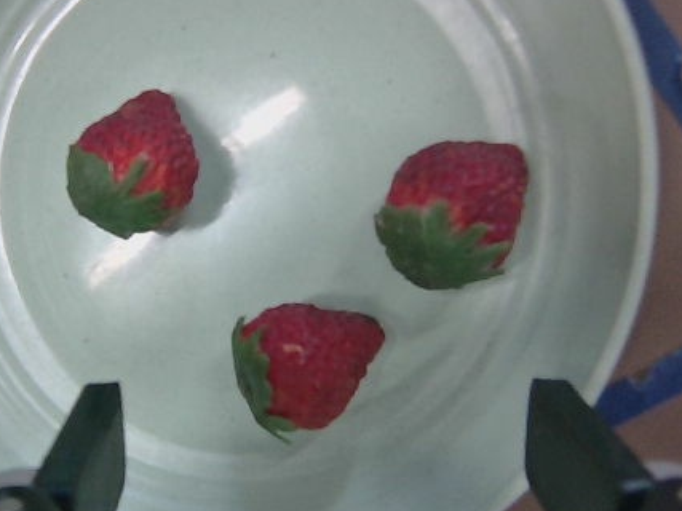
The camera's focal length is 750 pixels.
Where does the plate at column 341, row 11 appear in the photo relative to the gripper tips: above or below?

Above

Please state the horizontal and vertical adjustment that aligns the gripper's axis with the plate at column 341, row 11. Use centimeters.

Right 0.5 centimetres, then up 8.6 centimetres

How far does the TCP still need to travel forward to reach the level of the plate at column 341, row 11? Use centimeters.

3.8 centimetres

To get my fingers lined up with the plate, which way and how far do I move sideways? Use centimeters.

Right 0.5 centimetres

